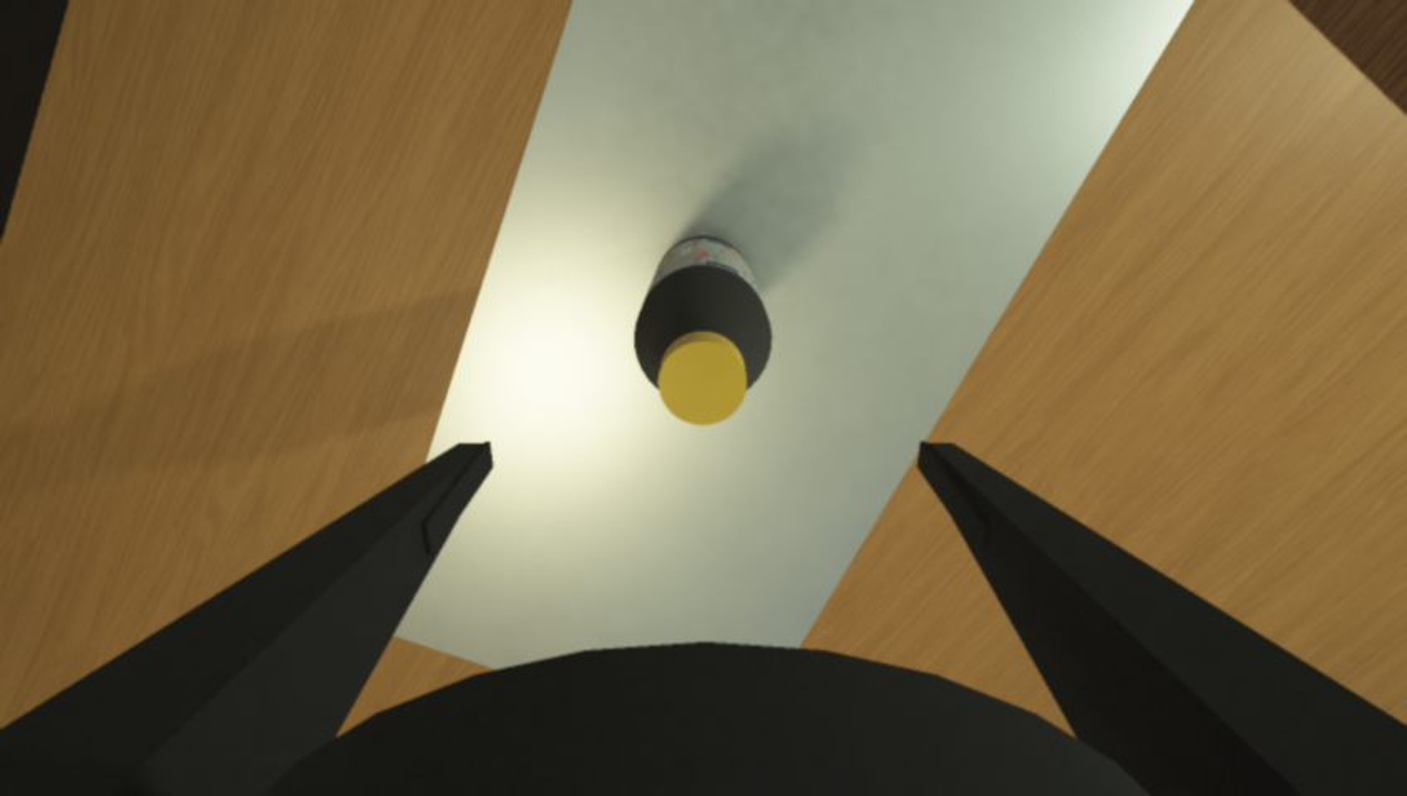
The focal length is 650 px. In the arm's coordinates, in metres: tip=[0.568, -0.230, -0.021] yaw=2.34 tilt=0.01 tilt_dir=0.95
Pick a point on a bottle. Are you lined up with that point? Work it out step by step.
Bottle: pixel (702, 310)
Going straight down, the gripper lands at: (704, 369)
Error right in the image ≈ 0.000 m
Error up in the image ≈ 0.013 m
Image right, in the arm's axes = (cos(yaw), sin(yaw)) = (cos(2.34), sin(2.34)) = (-0.696, 0.718)
Image up, in the arm's axes = (-sin(yaw), cos(yaw)) = (-0.718, -0.696)
Move = error right × image right + error up × image up = 0.000 × (-0.696, 0.718) + 0.013 × (-0.718, -0.696) = (-0.009, -0.009) m
Target = tip + move = (0.568, -0.230) + (-0.009, -0.009) = (0.559, -0.239) m
Length of the move = √((-0.009)² + (-0.009)²) = 0.013 m
Lined up (within 0.02 m)? 0.013 < 0.02, so yes
